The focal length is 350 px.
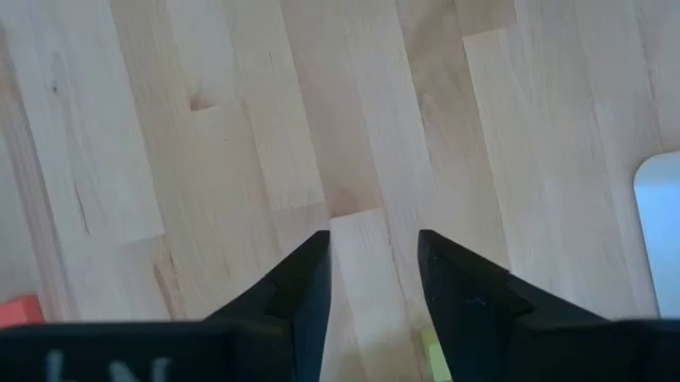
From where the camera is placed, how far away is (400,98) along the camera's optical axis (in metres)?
0.287

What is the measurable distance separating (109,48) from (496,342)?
0.351m

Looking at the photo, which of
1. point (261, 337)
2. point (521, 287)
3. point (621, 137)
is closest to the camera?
point (261, 337)

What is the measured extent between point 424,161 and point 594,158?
142 mm

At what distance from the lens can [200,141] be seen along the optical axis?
0.292 meters

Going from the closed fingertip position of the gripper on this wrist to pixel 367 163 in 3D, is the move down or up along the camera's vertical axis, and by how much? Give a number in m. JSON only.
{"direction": "up", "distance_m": 0.041}

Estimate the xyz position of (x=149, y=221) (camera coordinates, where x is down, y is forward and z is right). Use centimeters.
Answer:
(2.6, 29.6, -16.2)

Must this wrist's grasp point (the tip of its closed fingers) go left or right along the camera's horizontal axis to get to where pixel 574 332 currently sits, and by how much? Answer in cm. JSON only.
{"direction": "right", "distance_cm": 2.0}

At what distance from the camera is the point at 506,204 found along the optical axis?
0.949ft

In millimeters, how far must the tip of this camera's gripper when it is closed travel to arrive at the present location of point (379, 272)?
193

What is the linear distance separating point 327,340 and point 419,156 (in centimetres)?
17.5

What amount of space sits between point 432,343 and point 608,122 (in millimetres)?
234

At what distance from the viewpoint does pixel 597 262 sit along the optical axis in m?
0.290

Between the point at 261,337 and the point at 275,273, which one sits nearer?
the point at 261,337

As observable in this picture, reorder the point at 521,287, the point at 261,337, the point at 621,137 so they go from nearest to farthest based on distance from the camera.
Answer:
the point at 261,337 < the point at 521,287 < the point at 621,137

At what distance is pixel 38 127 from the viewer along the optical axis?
11.60 inches

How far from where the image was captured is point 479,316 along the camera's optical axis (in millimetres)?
68

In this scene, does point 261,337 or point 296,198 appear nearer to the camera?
point 261,337

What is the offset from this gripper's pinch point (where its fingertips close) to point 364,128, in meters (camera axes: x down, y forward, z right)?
(-0.070, 0.180, 0.012)

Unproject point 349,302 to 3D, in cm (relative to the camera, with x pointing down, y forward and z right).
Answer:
(9.5, 29.6, 0.9)

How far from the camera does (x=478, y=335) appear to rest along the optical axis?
0.225ft

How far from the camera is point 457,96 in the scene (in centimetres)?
28.6

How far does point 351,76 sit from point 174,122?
15.3 cm

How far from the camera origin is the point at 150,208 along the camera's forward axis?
0.971 ft

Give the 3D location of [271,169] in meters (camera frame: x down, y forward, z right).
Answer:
(-0.019, 0.292, -0.056)

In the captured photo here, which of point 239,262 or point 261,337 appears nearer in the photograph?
point 261,337

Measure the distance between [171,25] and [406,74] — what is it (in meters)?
0.200
